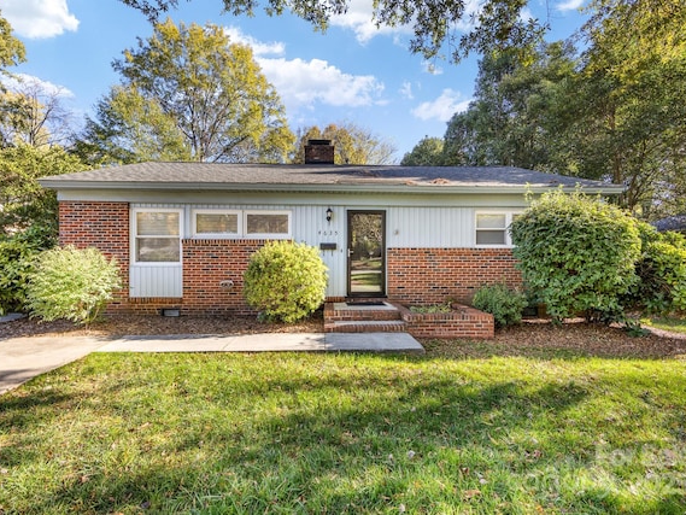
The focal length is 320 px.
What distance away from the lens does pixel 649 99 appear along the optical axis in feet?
35.7

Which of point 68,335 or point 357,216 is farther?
point 357,216

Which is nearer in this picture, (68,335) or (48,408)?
(48,408)

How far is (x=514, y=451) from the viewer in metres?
2.53

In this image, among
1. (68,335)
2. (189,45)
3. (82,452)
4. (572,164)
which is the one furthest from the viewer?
(189,45)

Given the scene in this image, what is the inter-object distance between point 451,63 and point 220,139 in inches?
733

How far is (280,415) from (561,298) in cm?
524

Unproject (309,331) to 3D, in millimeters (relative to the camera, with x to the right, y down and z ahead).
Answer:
(-626, 1339, 5776)

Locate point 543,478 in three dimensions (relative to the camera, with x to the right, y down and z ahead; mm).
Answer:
(1381, 1528, 2248)

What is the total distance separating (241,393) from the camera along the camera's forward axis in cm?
335

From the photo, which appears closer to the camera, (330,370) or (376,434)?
(376,434)

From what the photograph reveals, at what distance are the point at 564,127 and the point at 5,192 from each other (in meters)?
20.0

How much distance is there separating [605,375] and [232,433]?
14.3ft

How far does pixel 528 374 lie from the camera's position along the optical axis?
4019mm

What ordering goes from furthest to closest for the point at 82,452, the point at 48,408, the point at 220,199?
the point at 220,199
the point at 48,408
the point at 82,452

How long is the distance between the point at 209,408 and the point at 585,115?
1598cm

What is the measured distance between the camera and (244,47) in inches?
786

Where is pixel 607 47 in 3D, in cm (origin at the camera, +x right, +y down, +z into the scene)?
(464, -370, 576)

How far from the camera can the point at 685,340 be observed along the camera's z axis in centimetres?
556

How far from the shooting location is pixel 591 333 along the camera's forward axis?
584 centimetres

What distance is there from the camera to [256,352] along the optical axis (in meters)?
4.67

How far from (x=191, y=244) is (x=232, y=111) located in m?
16.4

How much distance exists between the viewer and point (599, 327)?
6.13 metres
